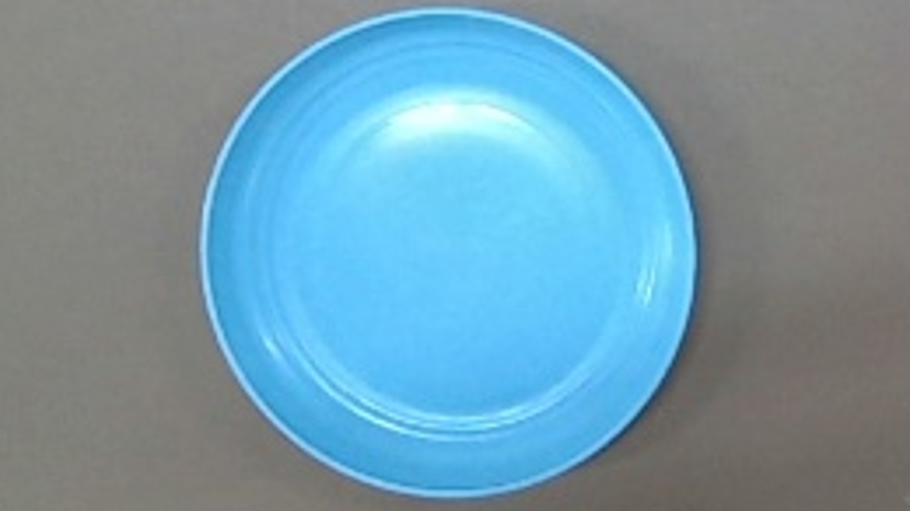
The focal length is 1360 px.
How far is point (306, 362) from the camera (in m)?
0.561
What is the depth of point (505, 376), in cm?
56.3
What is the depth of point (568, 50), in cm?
54.0
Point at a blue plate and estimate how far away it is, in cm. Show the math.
Location: (446, 229)
Opposite edges: (204, 253), (694, 253)
Span in pixels = 694 - 204 = 490 px
True span ≈ 19.8 cm
Depth = focal length × true span / span in pixels = 1360 × 19.8 / 490 = 55.0 cm
